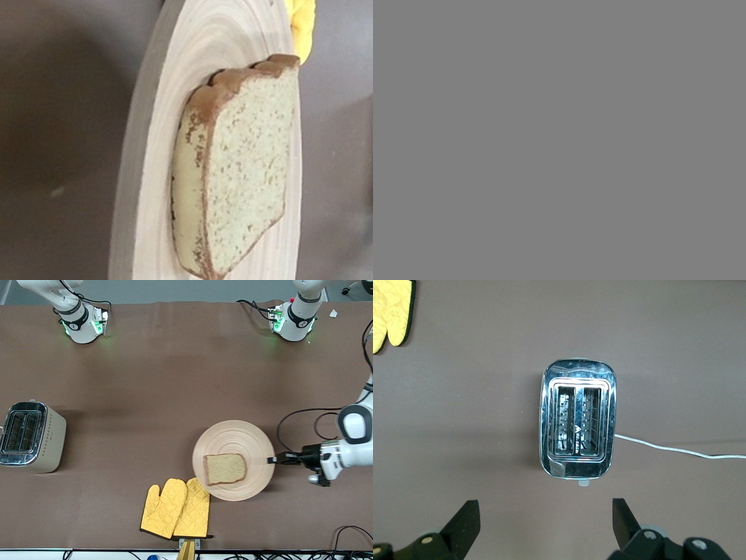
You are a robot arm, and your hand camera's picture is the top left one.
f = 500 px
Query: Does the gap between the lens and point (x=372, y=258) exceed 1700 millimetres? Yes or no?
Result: no
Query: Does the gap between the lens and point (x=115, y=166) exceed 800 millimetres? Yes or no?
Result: no
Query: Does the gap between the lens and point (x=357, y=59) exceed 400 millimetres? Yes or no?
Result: yes
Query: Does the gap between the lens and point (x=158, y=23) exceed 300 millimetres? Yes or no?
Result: no
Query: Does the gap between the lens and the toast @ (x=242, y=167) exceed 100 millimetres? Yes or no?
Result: yes
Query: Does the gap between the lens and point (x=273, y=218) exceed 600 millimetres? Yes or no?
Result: no
